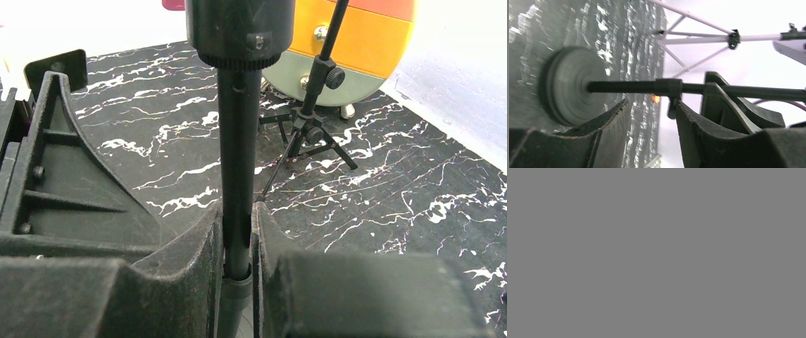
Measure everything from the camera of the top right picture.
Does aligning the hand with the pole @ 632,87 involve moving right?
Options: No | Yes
No
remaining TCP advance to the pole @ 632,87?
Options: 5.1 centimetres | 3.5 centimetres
3.5 centimetres
